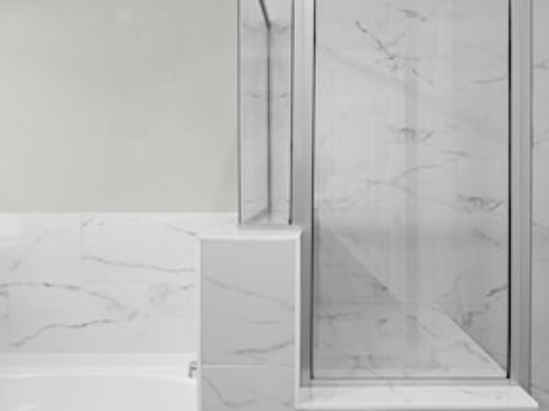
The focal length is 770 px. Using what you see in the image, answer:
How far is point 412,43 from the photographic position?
1.81 meters

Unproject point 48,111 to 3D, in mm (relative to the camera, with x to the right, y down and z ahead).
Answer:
(-921, -387, 3225)

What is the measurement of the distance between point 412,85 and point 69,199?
6.06 feet

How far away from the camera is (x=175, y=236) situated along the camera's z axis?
3.19 meters

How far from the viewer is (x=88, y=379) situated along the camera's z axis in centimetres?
309

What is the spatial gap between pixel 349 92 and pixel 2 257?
6.44 feet

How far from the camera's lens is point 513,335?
1.84m

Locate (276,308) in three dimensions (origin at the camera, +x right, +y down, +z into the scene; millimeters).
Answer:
(7, 233, 1763)

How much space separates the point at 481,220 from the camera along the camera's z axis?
72.1 inches

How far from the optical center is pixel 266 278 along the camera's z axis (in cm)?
176

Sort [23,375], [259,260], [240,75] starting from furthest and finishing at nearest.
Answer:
1. [23,375]
2. [240,75]
3. [259,260]

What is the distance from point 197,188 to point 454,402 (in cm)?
169

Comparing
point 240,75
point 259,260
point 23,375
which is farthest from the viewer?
point 23,375

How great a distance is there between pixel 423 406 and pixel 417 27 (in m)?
0.88

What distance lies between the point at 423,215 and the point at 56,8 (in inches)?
80.0

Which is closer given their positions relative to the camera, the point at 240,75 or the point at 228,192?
the point at 240,75

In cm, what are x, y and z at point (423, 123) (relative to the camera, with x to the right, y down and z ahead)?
(36, -20, 182)

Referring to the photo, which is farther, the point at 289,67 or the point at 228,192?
the point at 228,192

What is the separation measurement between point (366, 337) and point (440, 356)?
19 cm

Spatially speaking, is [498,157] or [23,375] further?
[23,375]

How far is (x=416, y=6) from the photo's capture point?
5.93ft

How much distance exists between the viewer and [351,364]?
6.12ft

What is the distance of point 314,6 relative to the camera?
6.02 ft
